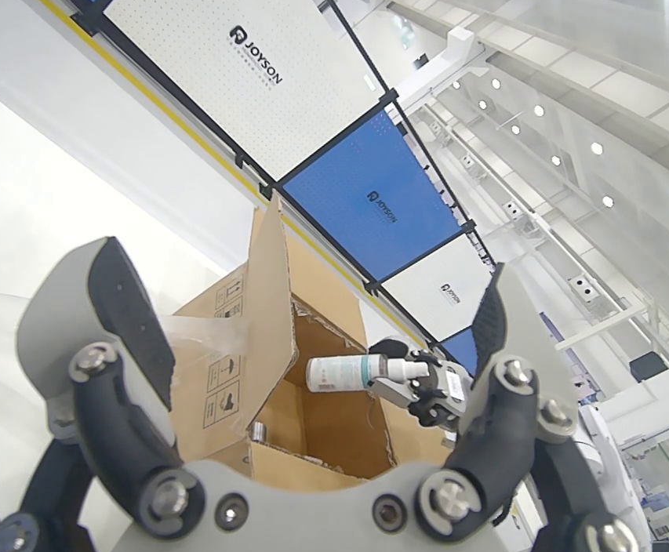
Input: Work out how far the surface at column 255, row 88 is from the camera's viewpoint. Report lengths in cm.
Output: 223.6
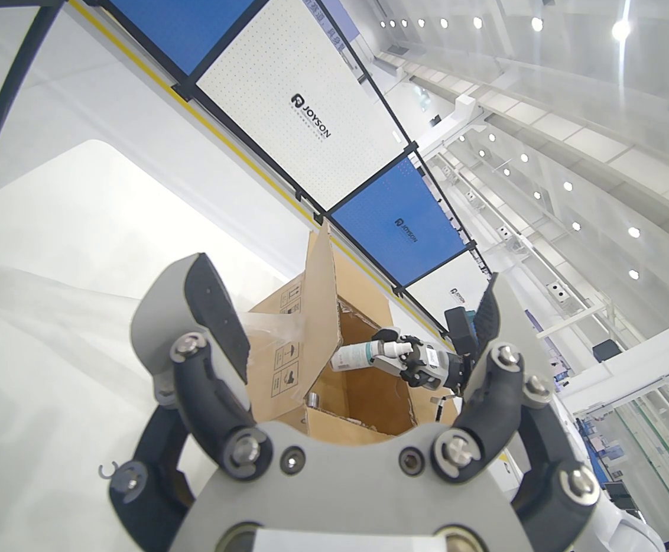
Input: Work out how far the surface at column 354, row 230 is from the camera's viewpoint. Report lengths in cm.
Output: 294.8
